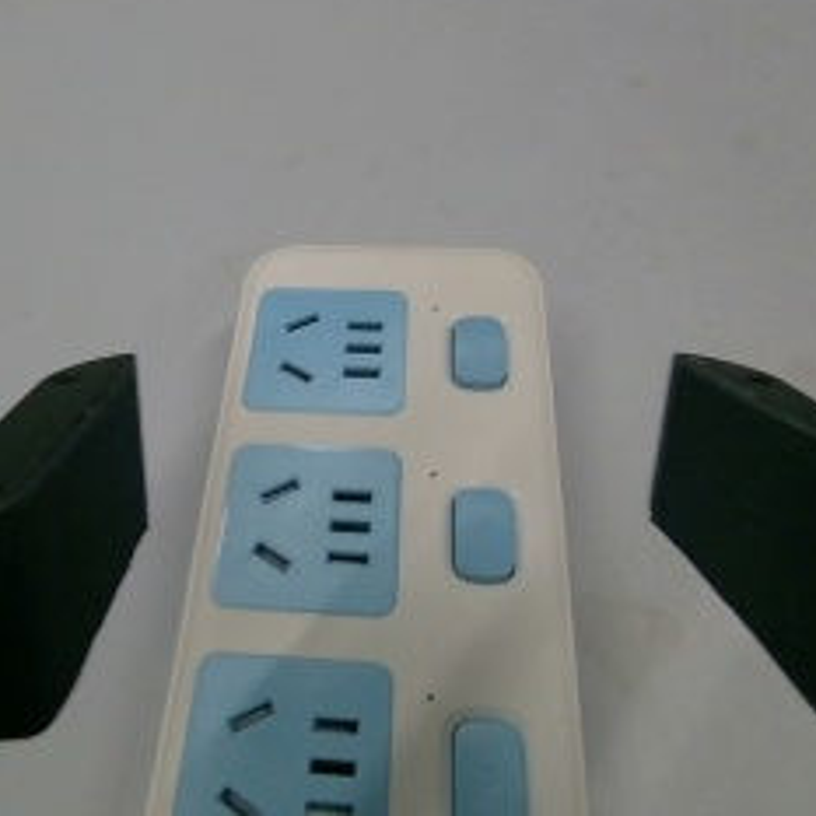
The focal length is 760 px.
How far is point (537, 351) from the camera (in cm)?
16.3
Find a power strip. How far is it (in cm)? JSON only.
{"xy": [376, 681], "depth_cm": 13.0}
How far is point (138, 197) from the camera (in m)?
0.238
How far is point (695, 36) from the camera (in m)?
0.266
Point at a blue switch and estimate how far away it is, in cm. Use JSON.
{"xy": [478, 334], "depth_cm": 16.5}
